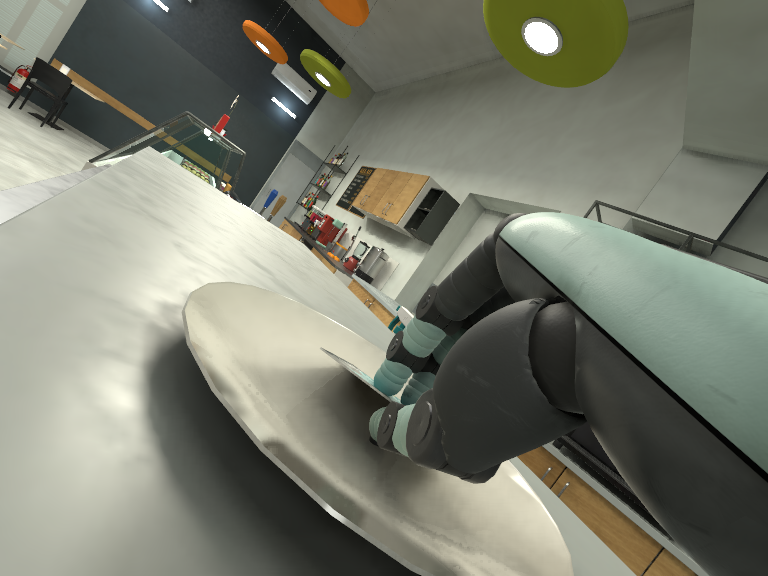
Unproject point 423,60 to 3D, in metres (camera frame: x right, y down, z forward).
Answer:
(0.626, -3.605, 5.979)

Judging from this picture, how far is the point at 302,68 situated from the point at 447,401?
8.874 metres

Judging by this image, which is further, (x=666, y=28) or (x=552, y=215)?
(x=666, y=28)

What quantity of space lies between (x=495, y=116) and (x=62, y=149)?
5590 millimetres

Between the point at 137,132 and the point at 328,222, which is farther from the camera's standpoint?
the point at 137,132

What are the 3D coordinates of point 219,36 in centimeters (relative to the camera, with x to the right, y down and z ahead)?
(-299.9, -458.5, 687.9)

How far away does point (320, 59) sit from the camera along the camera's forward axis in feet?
12.460

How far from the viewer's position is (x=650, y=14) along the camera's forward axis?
317.9cm

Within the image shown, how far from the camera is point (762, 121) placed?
1799 mm

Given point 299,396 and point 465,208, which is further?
point 465,208

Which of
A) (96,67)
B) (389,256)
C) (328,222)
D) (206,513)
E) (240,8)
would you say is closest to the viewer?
(206,513)

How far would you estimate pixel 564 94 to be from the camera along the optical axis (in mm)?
3517

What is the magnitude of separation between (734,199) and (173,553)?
279.1 centimetres

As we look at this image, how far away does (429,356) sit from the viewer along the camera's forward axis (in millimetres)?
170

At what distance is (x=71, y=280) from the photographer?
0.442 feet

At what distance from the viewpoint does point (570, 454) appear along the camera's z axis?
6.074ft

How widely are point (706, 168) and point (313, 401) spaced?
2.824 meters

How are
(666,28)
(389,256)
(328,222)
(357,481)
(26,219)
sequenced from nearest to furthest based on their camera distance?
(357,481), (26,219), (666,28), (389,256), (328,222)

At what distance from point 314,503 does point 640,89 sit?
147.80 inches

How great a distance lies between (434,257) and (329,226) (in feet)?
6.669

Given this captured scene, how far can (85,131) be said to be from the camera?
6.567 metres

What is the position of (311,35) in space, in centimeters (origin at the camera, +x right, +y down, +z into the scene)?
(-143.4, -499.3, 746.2)

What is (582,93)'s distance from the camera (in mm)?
3341
